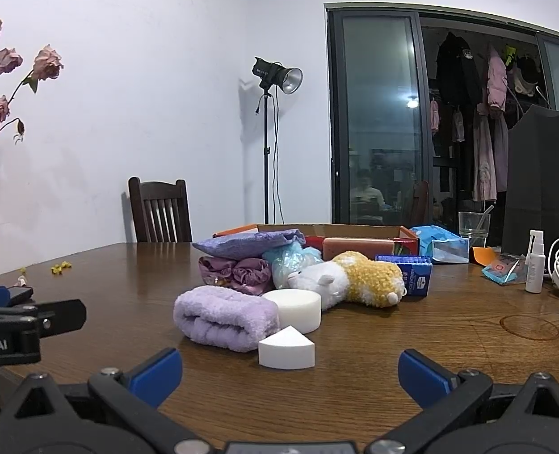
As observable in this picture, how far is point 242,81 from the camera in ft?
7.182

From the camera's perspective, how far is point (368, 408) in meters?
0.178

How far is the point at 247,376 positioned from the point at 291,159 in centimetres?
201.2

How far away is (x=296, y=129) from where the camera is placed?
7.007ft

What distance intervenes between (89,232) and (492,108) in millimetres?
2898

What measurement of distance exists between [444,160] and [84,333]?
3.605m

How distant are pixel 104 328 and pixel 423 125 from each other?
2196 millimetres

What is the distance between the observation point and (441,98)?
266.8 cm

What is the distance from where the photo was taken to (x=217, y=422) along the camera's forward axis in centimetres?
16.8

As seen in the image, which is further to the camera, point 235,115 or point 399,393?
point 235,115

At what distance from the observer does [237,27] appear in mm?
2018

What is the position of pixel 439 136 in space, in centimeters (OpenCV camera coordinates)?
(164.7, -99.8, 309.6)

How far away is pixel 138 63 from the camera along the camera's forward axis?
1129 millimetres

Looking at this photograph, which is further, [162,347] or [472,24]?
[472,24]

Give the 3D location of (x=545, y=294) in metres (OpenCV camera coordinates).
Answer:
(0.405, 0.087, 0.377)

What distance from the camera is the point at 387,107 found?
210.3 centimetres

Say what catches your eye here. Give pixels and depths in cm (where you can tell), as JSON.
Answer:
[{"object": "scrunchies", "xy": [235, 274], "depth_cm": 44.2}, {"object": "rolled towel", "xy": [226, 317], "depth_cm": 26.6}, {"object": "blue pack", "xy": [411, 275], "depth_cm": 40.0}, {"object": "clear bag", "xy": [293, 264]}, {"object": "plush", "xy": [353, 279], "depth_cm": 37.0}, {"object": "wedge sponge", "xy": [286, 349], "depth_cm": 23.4}]
